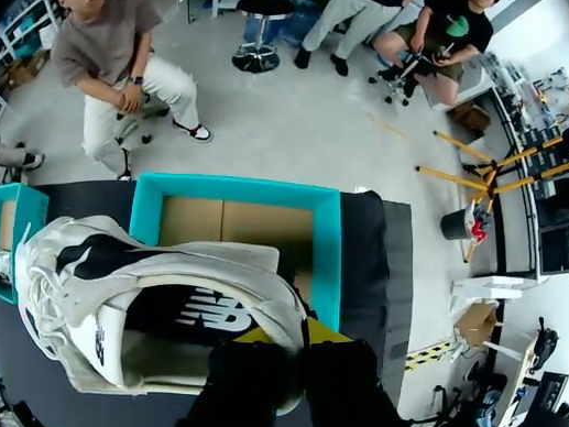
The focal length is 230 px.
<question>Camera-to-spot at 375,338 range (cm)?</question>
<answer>51.8</answer>
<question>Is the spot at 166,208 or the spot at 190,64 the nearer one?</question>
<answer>spot at 166,208</answer>
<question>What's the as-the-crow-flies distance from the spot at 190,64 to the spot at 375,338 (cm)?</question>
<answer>204.4</answer>
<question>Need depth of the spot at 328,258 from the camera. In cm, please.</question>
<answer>43.7</answer>
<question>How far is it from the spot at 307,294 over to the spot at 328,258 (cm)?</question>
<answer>12.2</answer>
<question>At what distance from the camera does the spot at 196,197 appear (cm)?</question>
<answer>49.1</answer>
